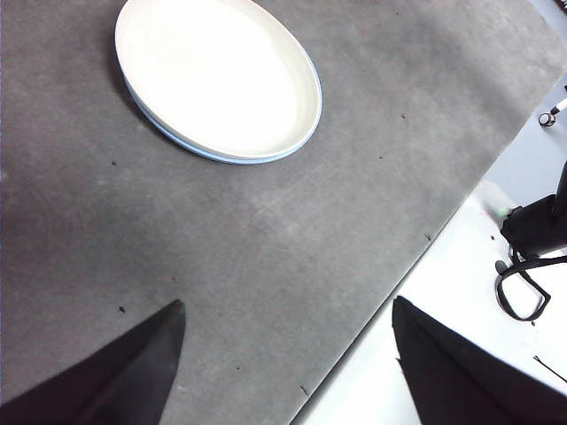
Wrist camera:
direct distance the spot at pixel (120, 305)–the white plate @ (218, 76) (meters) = 0.244
